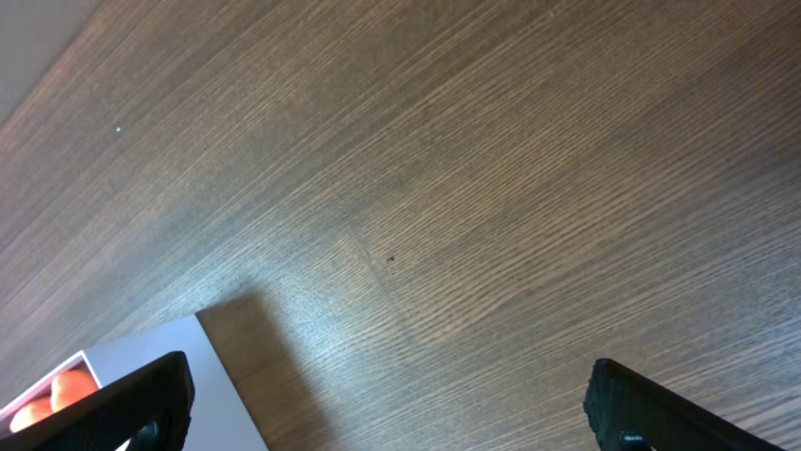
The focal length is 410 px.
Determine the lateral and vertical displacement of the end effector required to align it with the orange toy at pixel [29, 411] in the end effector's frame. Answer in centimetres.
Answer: It's 25 centimetres left and 16 centimetres down in the gripper's frame.
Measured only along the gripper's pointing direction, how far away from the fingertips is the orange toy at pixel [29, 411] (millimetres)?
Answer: Estimated 126 millimetres.
